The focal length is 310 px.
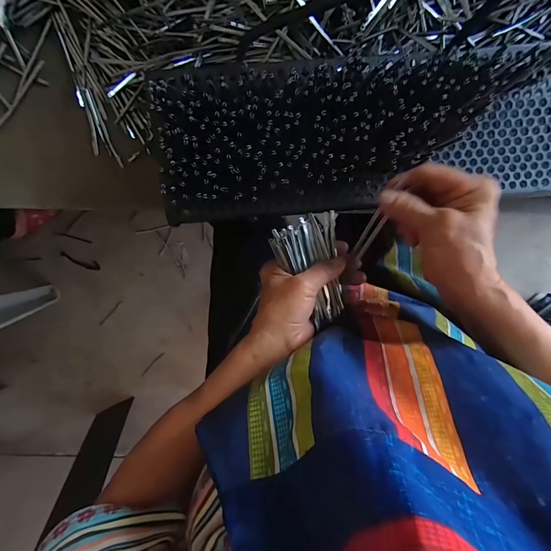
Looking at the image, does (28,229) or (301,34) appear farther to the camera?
(28,229)

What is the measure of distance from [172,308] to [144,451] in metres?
0.761

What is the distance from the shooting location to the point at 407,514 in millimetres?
121

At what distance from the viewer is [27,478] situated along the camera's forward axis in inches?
42.42

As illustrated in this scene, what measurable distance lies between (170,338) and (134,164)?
724 millimetres

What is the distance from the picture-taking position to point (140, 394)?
40.63 inches

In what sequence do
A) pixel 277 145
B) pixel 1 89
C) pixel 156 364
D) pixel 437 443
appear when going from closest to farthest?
pixel 437 443 → pixel 277 145 → pixel 1 89 → pixel 156 364

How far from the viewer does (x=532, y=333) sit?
240 millimetres

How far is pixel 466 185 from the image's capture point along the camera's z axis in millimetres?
241

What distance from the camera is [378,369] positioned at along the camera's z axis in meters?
0.250

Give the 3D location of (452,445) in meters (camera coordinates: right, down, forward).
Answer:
(0.108, 0.103, 0.189)

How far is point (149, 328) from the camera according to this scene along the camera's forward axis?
101.4 cm

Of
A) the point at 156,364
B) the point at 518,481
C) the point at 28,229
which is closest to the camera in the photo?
the point at 518,481

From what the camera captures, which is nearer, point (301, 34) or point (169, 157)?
point (169, 157)

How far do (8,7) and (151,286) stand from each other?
721 mm

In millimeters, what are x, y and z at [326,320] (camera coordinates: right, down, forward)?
(53, 47, 325)

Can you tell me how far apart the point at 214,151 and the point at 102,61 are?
0.733ft

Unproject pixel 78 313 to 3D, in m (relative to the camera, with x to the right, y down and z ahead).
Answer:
(-0.620, 0.121, 0.977)

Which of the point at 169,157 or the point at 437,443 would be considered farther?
the point at 169,157

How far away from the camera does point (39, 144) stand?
387 millimetres

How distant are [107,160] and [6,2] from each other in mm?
185

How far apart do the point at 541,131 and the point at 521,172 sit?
0.046 meters

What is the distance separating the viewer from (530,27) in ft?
1.172
